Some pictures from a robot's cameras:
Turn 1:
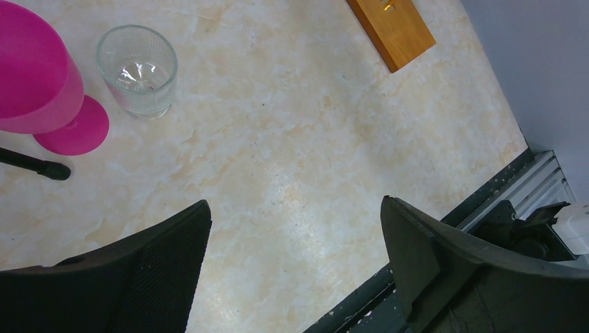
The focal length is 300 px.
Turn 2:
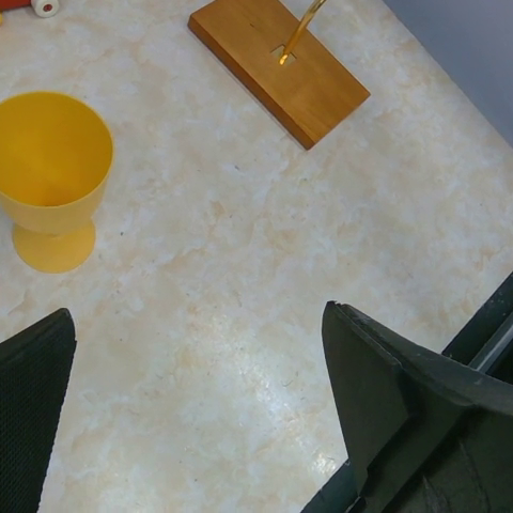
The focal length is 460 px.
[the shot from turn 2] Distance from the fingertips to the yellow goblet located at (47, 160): 0.26 m.
